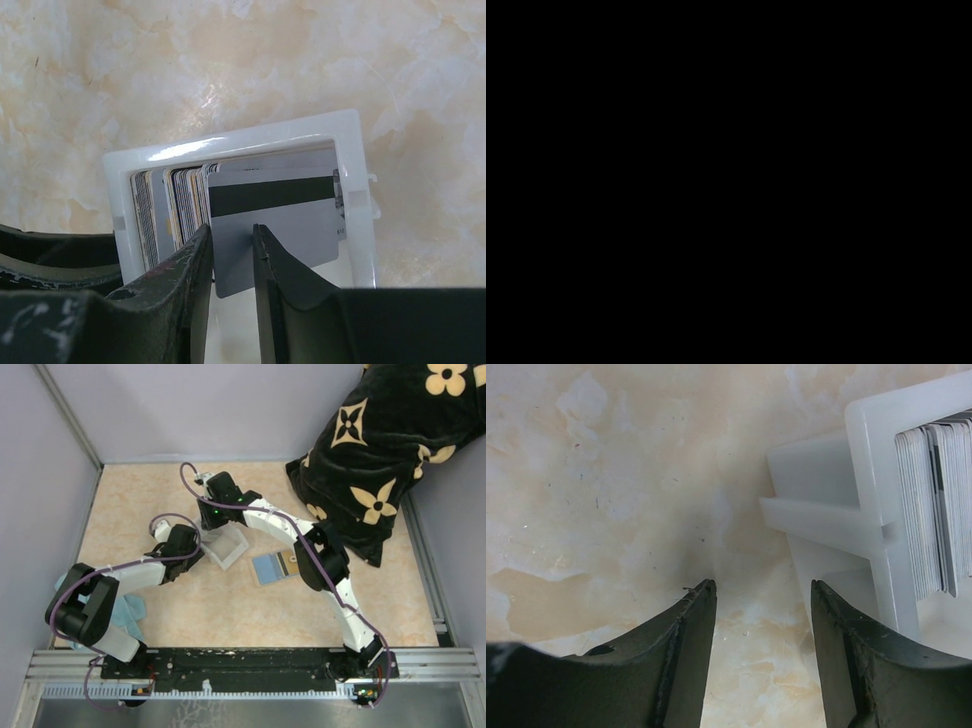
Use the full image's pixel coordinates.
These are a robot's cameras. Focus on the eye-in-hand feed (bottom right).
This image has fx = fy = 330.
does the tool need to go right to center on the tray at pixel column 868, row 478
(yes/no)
Yes

